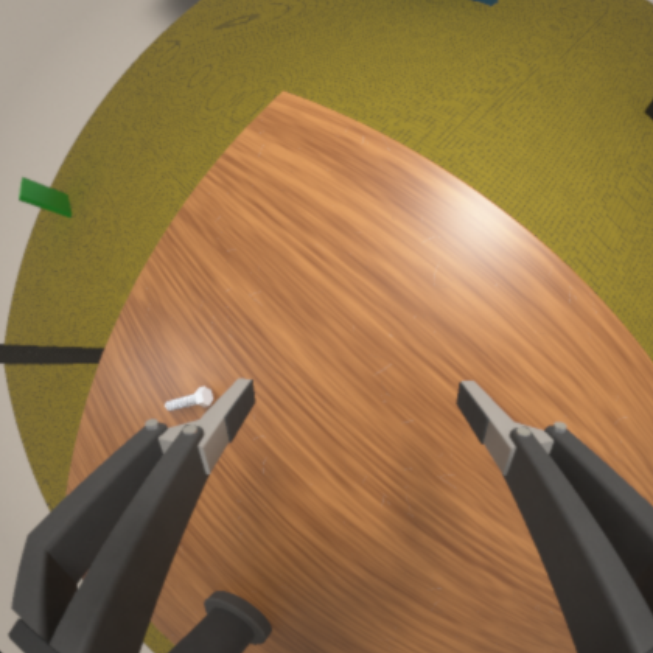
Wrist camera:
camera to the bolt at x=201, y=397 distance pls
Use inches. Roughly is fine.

10 inches

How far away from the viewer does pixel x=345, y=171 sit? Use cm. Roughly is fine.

23 centimeters

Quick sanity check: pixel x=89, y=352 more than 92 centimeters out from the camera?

yes

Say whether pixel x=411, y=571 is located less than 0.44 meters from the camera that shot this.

yes

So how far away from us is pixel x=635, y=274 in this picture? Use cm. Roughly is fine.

67 centimeters

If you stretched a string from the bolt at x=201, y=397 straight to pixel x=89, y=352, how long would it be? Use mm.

1527 millimeters

